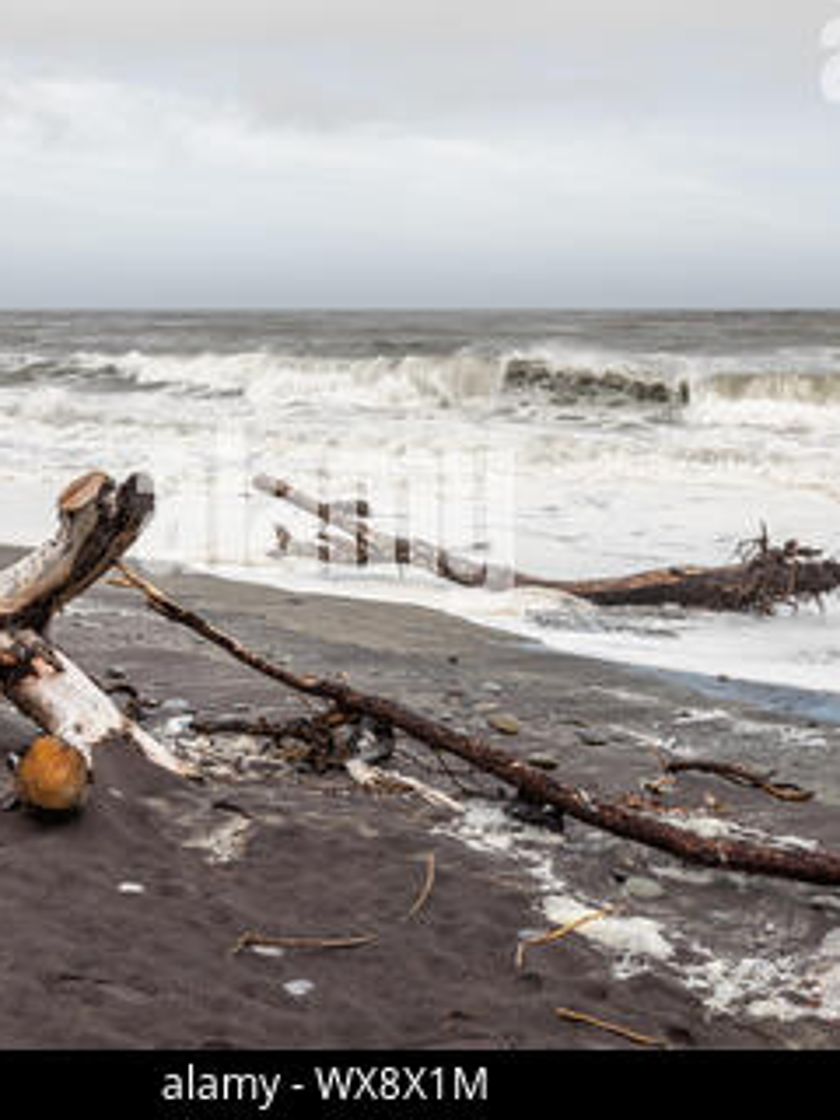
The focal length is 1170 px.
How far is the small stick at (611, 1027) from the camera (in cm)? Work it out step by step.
Edge pixels: (555, 1009), (664, 1046)
True size ≈ 27.3 cm
Size in the image = √((664 − 555)² + (1046 − 1009)²) = 115 px
Distance = focal length × true size ÷ size in the image = 1170 × 27.3 ÷ 115 = 277.7 cm
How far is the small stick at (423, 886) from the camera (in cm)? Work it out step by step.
Edge pixels: (432, 852), (411, 918)
True size ≈ 20.1 cm
Size in the image = √((432 − 411)² + (918 − 852)²) = 69 px
Distance = focal length × true size ÷ size in the image = 1170 × 20.1 ÷ 69 = 340.8 cm
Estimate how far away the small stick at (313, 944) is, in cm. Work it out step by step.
Edge pixels: (235, 942), (375, 942)
True size ≈ 37.0 cm
Size in the image = 375 − 235 = 140 px
Distance = focal length × true size ÷ size in the image = 1170 × 37.0 ÷ 140 = 309.2 cm
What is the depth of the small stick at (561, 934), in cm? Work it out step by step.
Edge pixels: (514, 963), (610, 907)
True size ≈ 31.3 cm
Size in the image = √((610 − 514)² + (963 − 907)²) = 111 px
Distance = focal length × true size ÷ size in the image = 1170 × 31.3 ÷ 111 = 329.9 cm
